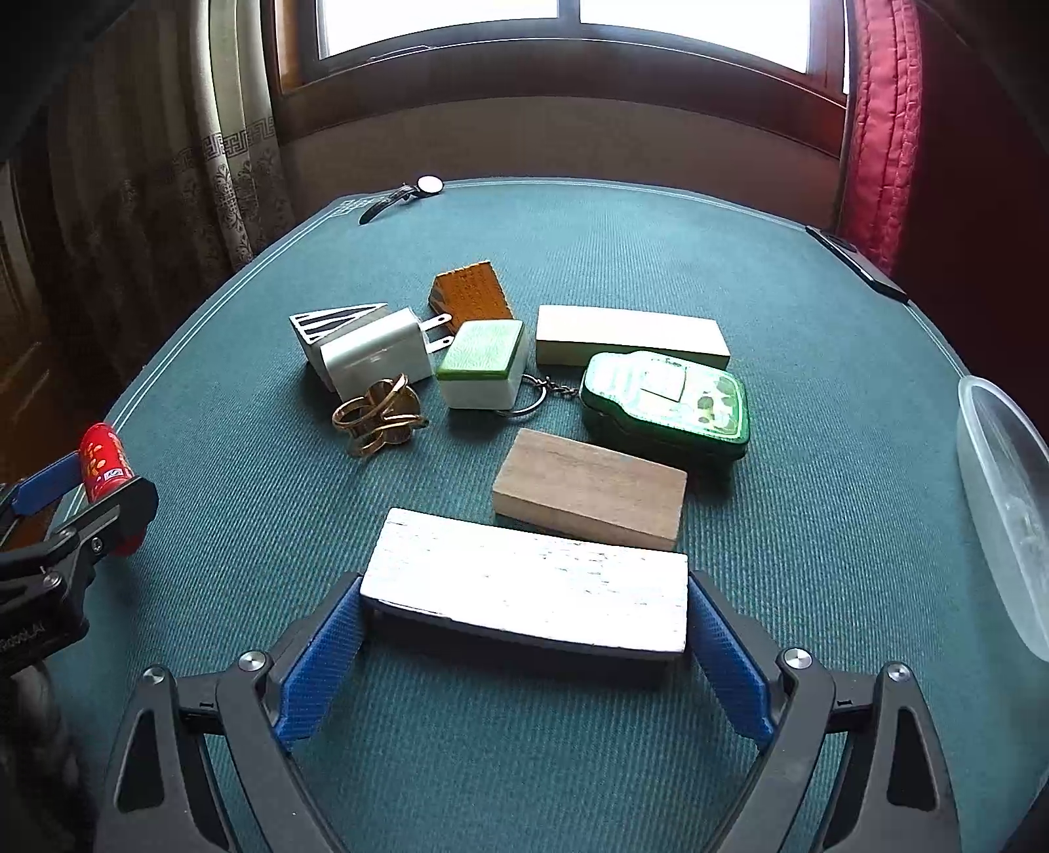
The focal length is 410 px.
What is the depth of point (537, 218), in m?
0.31
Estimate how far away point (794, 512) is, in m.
0.13
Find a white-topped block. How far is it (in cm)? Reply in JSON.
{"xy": [525, 584], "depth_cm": 10.3}
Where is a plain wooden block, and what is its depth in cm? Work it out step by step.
Location: (589, 489)
Endpoints: (499, 470), (681, 516)
Size in pixels = √((681 - 499)² + (516 - 470)²) = 188 px
Physical size ≈ 6.0 cm
Depth = focal length × physical size / size in pixels = 410 × 6.0 / 188 = 13.1 cm
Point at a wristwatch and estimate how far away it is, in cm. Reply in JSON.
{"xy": [400, 194], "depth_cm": 35.8}
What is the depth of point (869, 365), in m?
0.19
